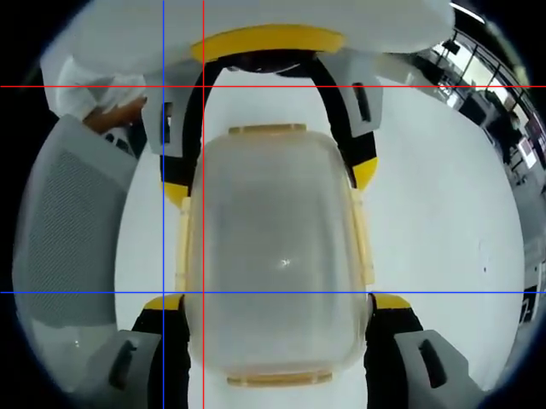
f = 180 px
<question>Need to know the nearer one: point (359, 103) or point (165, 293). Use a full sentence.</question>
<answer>The nearer to the camera, of point (359, 103) and point (165, 293), is point (359, 103).</answer>
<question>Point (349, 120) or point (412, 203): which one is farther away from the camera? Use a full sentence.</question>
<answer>Between point (349, 120) and point (412, 203), the more distant from the lens is point (412, 203).</answer>
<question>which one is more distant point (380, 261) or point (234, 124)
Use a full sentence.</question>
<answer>Between point (380, 261) and point (234, 124), the one lying at greater depth is point (234, 124).</answer>
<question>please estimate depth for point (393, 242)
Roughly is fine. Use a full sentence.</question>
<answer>The camera is separated from point (393, 242) by 17 cm.</answer>
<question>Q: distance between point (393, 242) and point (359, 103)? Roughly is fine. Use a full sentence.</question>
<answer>From point (393, 242) to point (359, 103) it is 16 cm.</answer>
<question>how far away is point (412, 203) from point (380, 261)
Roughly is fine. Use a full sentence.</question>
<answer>Measured in 3D, the distance from point (380, 261) to point (412, 203) is 10 cm.</answer>
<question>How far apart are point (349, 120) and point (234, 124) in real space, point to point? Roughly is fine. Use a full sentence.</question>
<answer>Going straight from point (349, 120) to point (234, 124) covers 19 cm.</answer>
